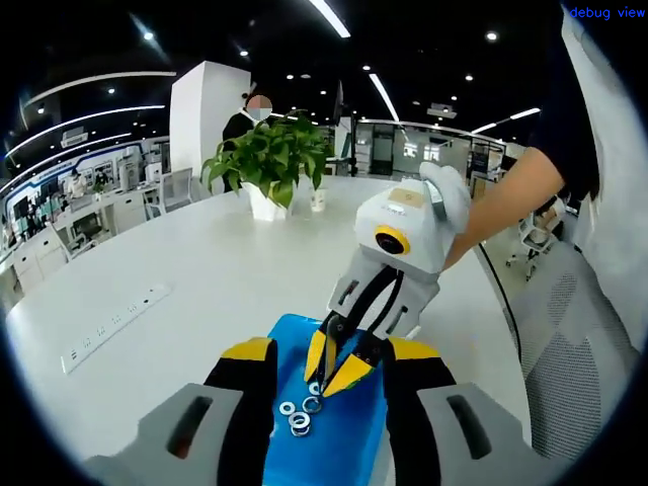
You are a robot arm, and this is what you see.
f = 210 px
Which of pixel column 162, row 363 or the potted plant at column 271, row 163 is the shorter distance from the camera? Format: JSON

{"estimate": "pixel column 162, row 363"}

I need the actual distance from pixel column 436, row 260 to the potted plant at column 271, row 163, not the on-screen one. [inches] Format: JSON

{"estimate_in": 19.7}

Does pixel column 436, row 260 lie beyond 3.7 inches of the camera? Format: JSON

{"estimate": true}

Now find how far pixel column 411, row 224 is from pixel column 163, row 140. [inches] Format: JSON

{"estimate_in": 256.8}

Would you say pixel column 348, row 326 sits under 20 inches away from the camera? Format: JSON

{"estimate": true}

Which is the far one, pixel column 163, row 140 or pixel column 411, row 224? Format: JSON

{"estimate": "pixel column 163, row 140"}

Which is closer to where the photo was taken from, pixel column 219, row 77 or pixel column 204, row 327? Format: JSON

{"estimate": "pixel column 204, row 327"}

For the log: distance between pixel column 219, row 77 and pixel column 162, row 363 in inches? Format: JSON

{"estimate_in": 141.5}

